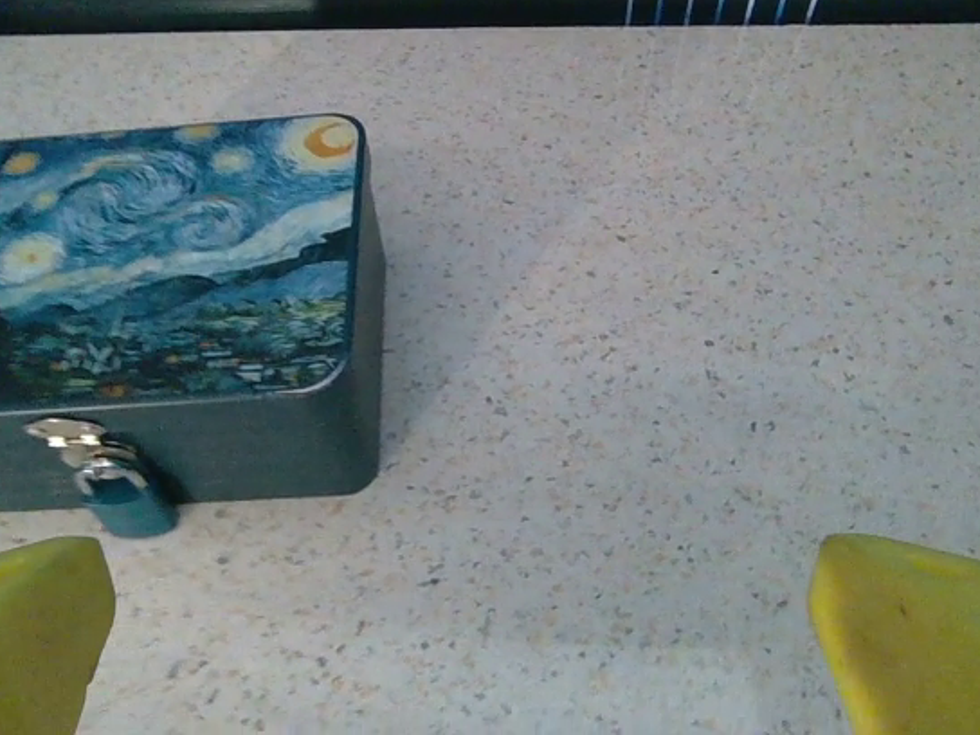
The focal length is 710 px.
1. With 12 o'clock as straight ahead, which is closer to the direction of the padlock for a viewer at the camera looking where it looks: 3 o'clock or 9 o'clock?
9 o'clock
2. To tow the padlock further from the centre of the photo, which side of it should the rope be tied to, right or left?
Left
